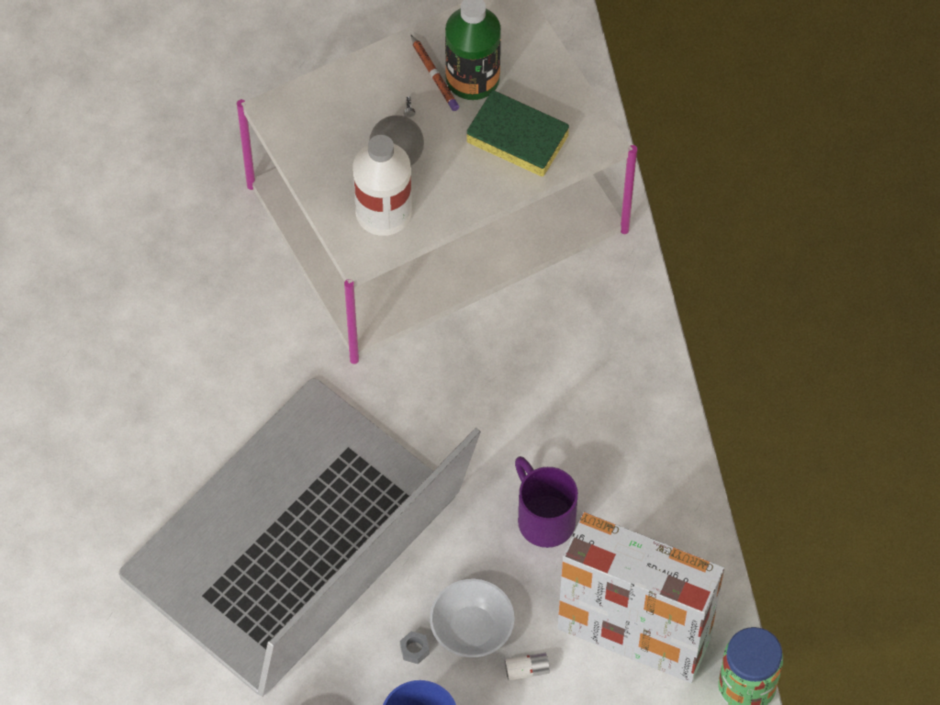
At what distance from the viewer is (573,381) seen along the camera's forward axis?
148.98 inches

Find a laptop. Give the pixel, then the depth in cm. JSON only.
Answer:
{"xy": [291, 533], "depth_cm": 367.5}

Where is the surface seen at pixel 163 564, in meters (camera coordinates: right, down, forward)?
(-0.370, 0.256, 3.656)

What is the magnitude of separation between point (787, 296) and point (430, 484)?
1420 mm

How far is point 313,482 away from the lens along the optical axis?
370.5cm

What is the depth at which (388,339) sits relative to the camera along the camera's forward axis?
12.460 ft

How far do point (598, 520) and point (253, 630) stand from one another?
45.7 cm

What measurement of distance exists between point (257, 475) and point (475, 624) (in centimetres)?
33.0

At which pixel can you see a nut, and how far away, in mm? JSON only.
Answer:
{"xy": [414, 655], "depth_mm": 3597}

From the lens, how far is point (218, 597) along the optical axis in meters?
3.636

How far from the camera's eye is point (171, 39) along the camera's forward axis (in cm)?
401.5

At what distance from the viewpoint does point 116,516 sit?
369.8cm

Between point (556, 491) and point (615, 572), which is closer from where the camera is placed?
point (615, 572)

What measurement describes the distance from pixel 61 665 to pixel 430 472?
505 millimetres

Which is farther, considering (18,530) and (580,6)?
(580,6)

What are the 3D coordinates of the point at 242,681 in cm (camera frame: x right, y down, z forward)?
(-27.0, 39.1, 359.5)

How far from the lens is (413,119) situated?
372.3 centimetres

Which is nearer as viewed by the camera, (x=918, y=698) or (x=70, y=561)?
(x=70, y=561)

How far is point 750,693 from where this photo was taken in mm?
3523
